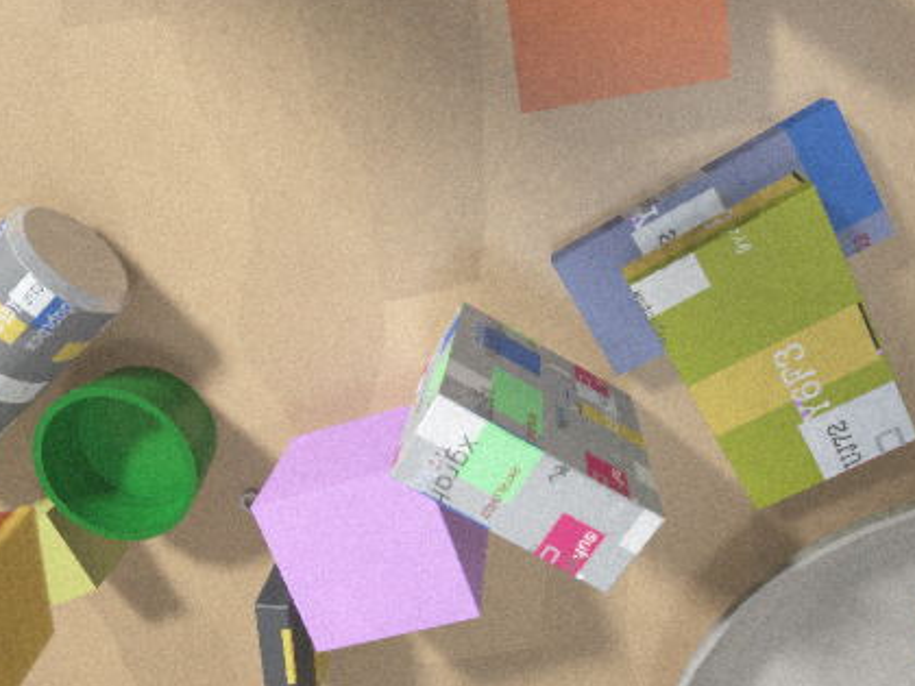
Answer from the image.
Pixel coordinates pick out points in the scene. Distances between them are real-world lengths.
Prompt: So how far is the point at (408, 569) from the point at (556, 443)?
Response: 9 centimeters

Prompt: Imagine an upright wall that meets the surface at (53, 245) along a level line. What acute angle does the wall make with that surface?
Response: 0°

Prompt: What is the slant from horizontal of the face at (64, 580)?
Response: 0°

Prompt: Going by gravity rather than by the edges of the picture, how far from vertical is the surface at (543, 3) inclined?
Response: 90°

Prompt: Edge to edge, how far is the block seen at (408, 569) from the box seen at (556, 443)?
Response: 1 centimeter

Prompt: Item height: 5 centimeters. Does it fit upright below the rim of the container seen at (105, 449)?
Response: no

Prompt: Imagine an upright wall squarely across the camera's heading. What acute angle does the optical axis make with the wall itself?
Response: 19°

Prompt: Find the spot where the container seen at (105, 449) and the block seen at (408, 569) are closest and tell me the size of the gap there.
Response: 3 centimeters

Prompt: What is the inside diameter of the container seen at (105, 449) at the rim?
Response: 6 centimeters

